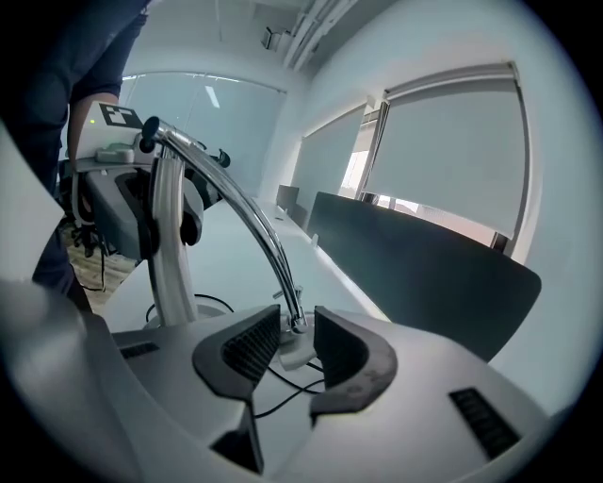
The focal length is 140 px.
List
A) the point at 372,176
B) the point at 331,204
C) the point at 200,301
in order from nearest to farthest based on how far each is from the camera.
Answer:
the point at 200,301 → the point at 331,204 → the point at 372,176

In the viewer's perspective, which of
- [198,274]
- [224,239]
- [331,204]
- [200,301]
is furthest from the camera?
[331,204]

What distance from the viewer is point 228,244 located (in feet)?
1.55

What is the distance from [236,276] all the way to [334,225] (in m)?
0.40

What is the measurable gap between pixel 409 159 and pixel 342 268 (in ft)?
1.88

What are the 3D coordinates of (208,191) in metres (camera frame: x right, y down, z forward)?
(-0.932, -0.477, 1.267)

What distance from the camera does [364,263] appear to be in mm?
389

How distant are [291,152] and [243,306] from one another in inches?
81.69

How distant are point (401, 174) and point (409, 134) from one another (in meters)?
0.21

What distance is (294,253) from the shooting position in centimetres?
56.5

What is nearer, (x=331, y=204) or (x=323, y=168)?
(x=331, y=204)

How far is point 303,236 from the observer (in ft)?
2.63

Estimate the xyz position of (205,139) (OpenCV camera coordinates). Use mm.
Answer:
(-1274, -1333, 1484)

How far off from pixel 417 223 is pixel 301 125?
1.90m

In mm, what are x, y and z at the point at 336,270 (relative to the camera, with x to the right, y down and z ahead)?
(137, 121, 518)

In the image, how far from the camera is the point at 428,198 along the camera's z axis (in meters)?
0.43

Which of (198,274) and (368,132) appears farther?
(368,132)

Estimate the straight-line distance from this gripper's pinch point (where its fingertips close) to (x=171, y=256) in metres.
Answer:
0.10

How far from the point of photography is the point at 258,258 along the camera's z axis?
448 mm

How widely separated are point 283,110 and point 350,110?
4.072 ft

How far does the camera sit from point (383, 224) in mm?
342

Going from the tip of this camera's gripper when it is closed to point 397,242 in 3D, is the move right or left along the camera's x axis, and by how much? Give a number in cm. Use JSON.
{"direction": "right", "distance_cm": 23.6}

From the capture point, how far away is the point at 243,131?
5.190ft

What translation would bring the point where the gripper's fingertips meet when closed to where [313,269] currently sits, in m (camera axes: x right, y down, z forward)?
(0.052, 0.055, 0.377)

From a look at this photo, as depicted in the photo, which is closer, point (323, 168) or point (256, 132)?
point (323, 168)

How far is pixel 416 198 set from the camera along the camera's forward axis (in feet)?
1.55

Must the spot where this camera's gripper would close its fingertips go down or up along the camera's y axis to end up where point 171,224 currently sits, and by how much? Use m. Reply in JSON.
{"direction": "up", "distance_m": 0.062}
